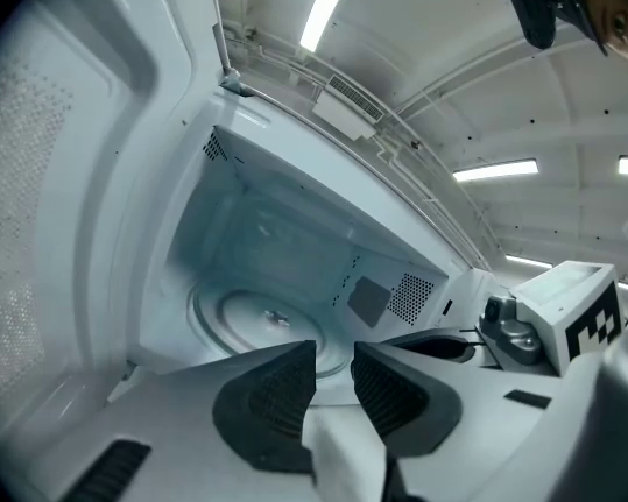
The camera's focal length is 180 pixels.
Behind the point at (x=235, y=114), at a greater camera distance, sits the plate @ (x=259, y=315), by 17 cm.
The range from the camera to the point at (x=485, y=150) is 206 cm.
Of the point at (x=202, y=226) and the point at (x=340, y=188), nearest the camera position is the point at (x=340, y=188).
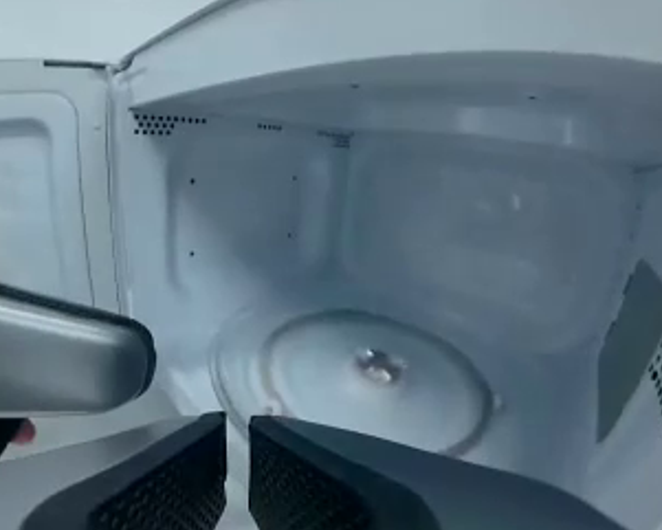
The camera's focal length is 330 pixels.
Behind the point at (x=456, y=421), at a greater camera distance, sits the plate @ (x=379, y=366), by 5 cm.
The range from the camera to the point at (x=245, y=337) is 28 cm.
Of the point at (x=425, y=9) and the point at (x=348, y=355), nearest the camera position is the point at (x=425, y=9).
